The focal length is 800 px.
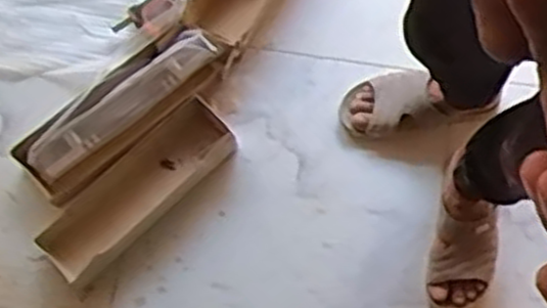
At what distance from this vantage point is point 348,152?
1.323 meters

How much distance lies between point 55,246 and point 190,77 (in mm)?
340

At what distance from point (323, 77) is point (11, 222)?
0.565 metres

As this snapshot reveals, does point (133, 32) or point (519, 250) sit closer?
point (519, 250)

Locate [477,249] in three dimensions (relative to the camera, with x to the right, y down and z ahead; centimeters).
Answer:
(31.6, 14.7, 121.2)

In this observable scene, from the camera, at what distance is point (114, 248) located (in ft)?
4.103

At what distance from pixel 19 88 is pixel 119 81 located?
0.580 ft

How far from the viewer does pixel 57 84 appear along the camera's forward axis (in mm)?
1360

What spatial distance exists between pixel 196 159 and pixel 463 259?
0.449 m

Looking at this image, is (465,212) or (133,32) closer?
(465,212)

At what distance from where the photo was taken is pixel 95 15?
1414 millimetres

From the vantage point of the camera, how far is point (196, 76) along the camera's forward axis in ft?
4.332

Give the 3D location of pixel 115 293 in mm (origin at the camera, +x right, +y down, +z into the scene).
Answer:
(-246, 217, 1264)

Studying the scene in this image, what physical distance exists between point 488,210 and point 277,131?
365 mm

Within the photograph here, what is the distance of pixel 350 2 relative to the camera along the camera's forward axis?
1.364 meters

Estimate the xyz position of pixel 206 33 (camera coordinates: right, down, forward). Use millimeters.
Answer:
(-111, -199, 1330)

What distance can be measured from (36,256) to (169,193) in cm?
24.3

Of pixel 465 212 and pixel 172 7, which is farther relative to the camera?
pixel 172 7

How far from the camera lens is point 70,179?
1290 millimetres

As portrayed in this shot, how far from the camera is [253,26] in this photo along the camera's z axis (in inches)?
52.83

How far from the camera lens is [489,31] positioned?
22.3 cm
